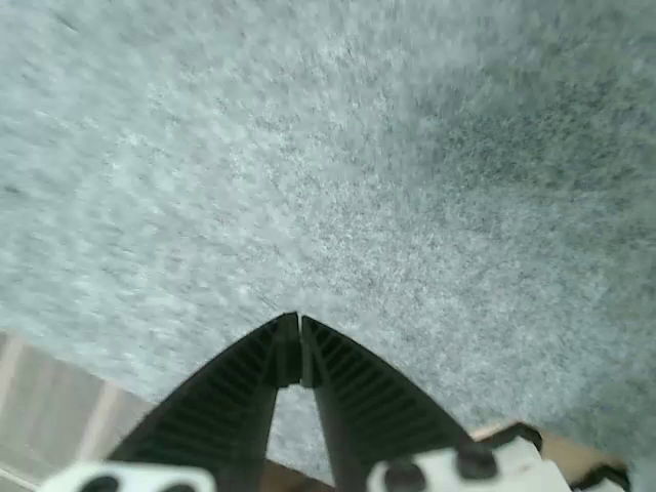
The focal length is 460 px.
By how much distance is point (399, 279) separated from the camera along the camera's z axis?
0.223 m

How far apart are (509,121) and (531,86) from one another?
0.051 feet

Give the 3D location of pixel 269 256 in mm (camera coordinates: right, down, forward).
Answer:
(-28, 5, 223)

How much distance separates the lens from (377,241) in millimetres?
217

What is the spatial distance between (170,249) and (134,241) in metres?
0.018

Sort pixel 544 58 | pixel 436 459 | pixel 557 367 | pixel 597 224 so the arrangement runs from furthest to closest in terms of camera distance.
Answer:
pixel 557 367, pixel 597 224, pixel 544 58, pixel 436 459

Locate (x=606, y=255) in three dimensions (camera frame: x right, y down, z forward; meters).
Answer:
(0.128, 0.004, 0.213)

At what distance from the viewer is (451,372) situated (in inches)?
9.28

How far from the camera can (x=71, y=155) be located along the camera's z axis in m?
0.212

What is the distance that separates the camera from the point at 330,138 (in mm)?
203

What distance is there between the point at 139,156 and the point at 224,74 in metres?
0.054

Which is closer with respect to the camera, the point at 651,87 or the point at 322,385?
the point at 322,385

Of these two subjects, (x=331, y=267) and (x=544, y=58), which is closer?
(x=544, y=58)

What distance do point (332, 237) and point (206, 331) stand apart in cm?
8.3

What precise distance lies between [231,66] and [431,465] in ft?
0.571

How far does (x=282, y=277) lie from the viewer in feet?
0.741

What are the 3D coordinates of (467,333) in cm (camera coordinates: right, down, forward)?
(7.0, 4.3, 23.0)

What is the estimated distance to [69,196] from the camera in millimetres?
219

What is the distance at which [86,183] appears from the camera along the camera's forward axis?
0.216 metres

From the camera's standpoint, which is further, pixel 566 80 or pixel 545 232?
pixel 545 232

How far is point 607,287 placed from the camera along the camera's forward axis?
21.8 centimetres

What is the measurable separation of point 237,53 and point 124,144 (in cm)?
6.5

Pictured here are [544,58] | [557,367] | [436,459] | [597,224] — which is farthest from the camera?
[557,367]
